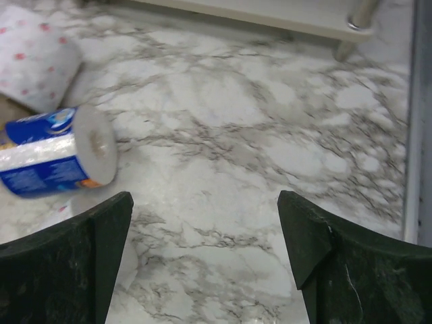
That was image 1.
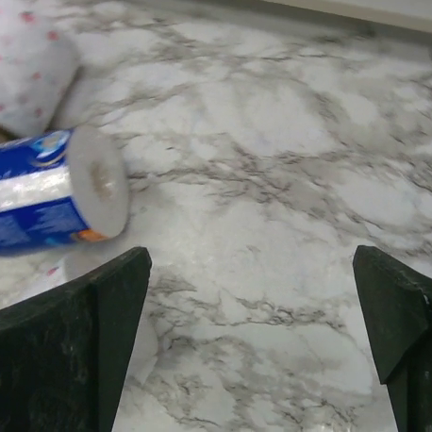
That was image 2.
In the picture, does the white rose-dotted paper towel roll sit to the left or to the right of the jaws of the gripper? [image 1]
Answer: Left
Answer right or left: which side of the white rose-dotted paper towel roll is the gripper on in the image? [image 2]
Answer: Right
